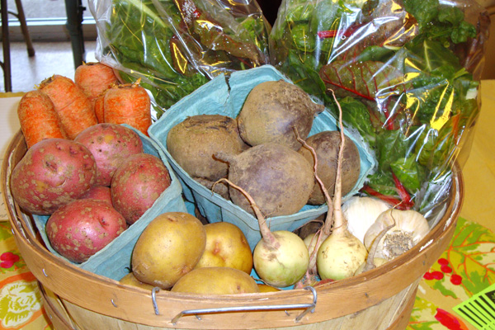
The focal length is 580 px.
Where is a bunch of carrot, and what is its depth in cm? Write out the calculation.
Position in the image: (82, 105)
Edge pixels: (17, 113), (148, 95)
Span in the image = √((148 - 17)² + (113 - 95)²) = 132 px
Real span ≈ 13.7 cm
Depth = focal length · real span / span in the image = 580 · 13.7 / 132 = 60.2 cm
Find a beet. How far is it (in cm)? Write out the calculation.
Position in the image: (271, 179)
Edge pixels: (215, 155), (312, 189)
Span in the image = √((312 - 215)² + (189 - 155)²) = 103 px
Real span ≈ 8.8 cm
Depth = focal length · real span / span in the image = 580 · 8.8 / 103 = 49.6 cm
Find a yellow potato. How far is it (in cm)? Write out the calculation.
Position in the image: (216, 281)
Edge pixels: (176, 282), (255, 281)
Span in the image = √((255 - 176)² + (282 - 281)²) = 79 px
Real span ≈ 6.2 cm
Depth = focal length · real span / span in the image = 580 · 6.2 / 79 = 45.5 cm
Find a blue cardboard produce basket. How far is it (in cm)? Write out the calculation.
Position in the image: (230, 106)
Edge pixels: (176, 103), (326, 209)
Span in the image = √((326 - 176)² + (209 - 103)²) = 184 px
Real span ≈ 18.2 cm
Depth = focal length · real span / span in the image = 580 · 18.2 / 184 = 57.4 cm
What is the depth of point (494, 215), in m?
0.720
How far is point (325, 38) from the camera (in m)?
0.600
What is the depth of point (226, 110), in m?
0.613
